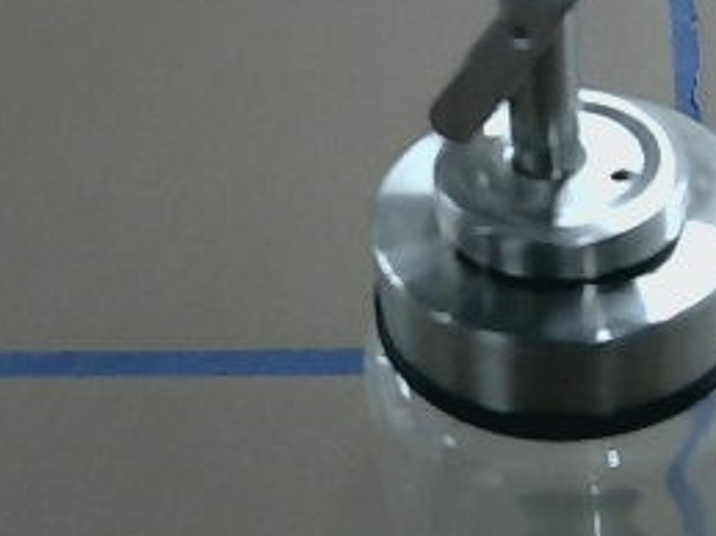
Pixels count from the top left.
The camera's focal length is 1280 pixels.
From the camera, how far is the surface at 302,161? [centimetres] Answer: The surface at 302,161 sits about 44.8 centimetres away.
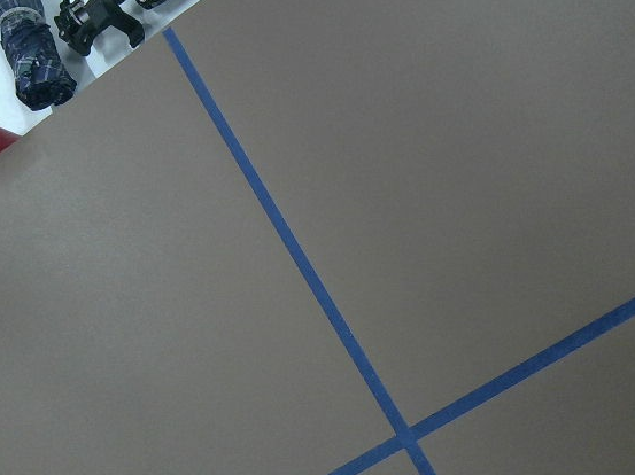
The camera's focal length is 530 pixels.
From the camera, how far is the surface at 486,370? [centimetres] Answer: The surface at 486,370 sits about 37.5 centimetres away.
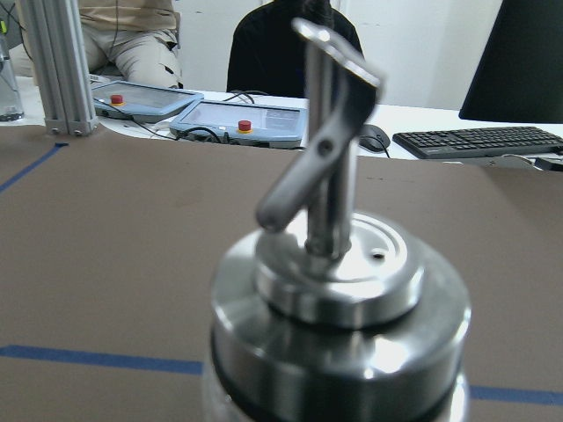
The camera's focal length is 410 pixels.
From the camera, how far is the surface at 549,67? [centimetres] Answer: The surface at 549,67 sits about 65.3 centimetres away.
